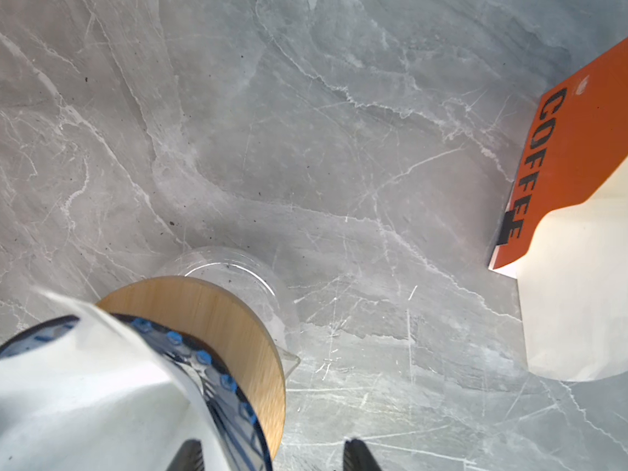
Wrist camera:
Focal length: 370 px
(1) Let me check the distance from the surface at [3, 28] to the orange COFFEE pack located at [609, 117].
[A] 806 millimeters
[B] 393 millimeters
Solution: [B]
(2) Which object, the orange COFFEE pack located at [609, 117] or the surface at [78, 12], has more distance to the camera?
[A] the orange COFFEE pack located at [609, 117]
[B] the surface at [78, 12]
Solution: [B]
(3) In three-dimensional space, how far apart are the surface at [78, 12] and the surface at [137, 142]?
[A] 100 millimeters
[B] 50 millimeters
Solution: [A]
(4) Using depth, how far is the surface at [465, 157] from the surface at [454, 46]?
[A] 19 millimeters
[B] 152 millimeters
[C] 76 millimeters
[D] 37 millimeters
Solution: [C]
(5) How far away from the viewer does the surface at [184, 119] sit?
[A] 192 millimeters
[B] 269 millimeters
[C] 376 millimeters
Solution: [B]
